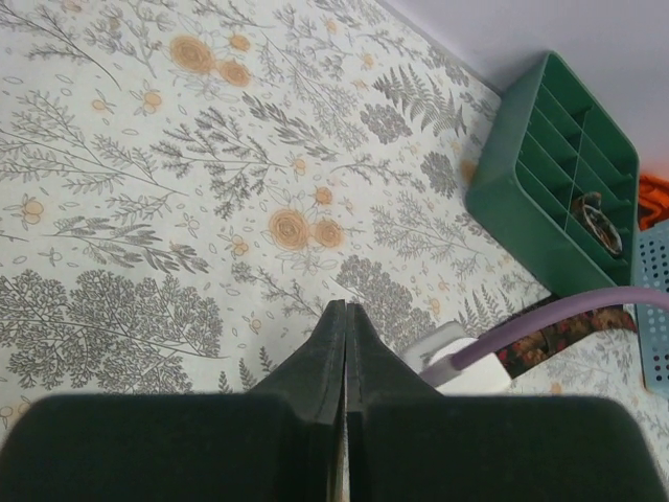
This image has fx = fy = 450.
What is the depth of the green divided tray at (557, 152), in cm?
59.7
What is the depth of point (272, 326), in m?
0.370
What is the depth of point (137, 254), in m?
0.328
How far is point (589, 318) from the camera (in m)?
0.615
